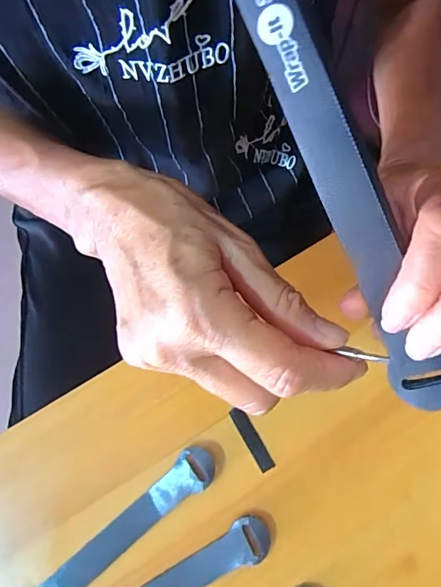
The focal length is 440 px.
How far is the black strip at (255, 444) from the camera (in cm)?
30.8
